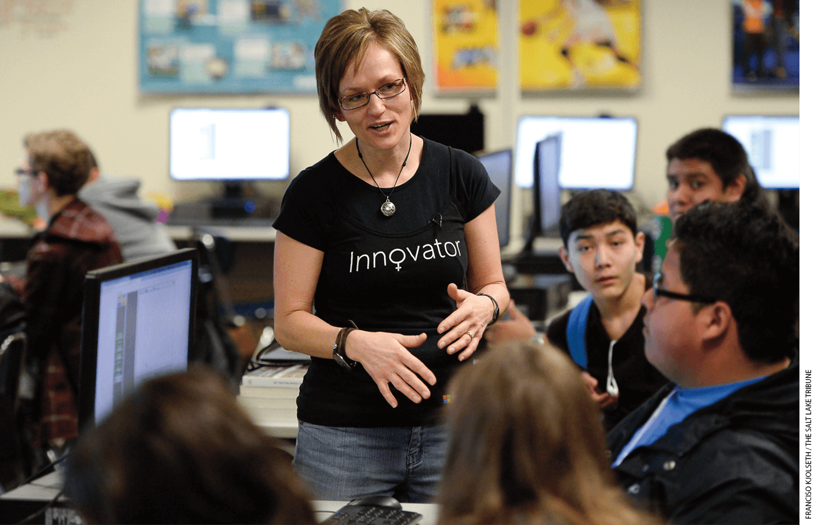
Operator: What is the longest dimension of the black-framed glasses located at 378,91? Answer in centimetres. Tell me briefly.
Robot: It measures roughly 14 cm.
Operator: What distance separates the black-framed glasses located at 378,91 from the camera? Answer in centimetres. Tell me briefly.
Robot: Depth: 253 cm.
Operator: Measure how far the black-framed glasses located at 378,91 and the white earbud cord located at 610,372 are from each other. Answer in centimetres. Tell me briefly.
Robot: approx 101 cm
